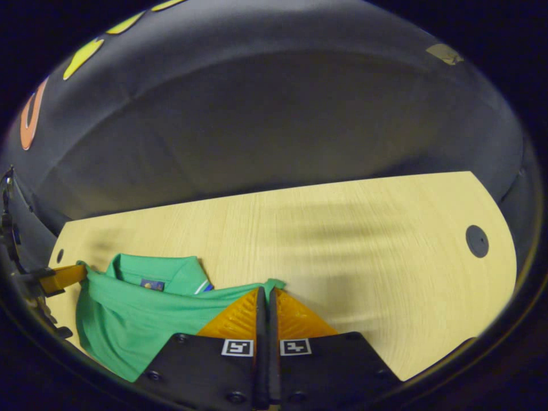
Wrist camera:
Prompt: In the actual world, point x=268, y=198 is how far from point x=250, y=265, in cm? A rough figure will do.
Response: 10 cm

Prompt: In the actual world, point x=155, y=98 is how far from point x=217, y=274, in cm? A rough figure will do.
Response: 22 cm

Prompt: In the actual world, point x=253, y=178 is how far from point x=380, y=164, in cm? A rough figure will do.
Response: 18 cm

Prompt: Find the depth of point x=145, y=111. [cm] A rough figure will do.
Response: 14 cm

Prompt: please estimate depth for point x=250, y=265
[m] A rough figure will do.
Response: 0.16 m

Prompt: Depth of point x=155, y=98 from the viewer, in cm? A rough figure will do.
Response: 13 cm

